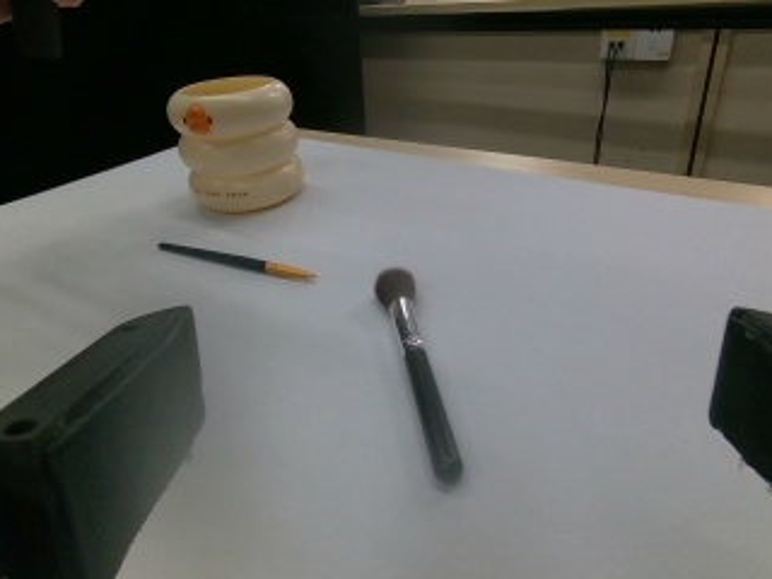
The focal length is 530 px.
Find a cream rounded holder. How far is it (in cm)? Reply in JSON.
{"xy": [227, 194], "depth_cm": 43.9}
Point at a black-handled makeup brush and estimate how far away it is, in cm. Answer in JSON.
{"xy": [394, 283], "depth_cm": 30.6}
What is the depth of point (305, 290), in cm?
33.7
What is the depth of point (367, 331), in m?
0.29
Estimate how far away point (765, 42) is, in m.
1.21
